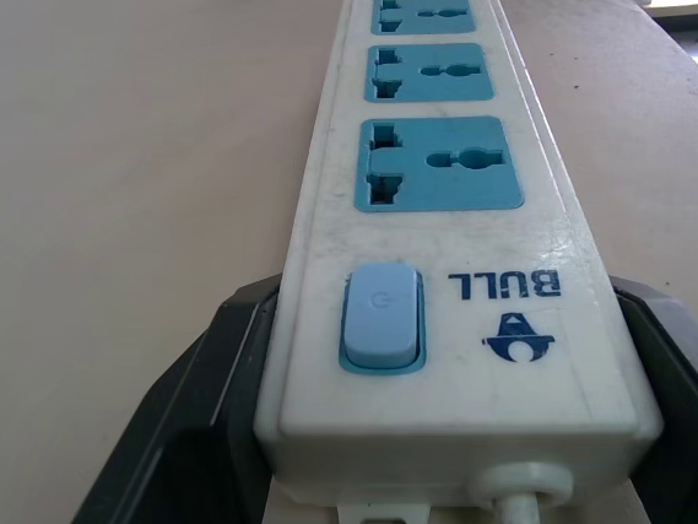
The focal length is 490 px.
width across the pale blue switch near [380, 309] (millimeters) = 11
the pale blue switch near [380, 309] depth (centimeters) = 7
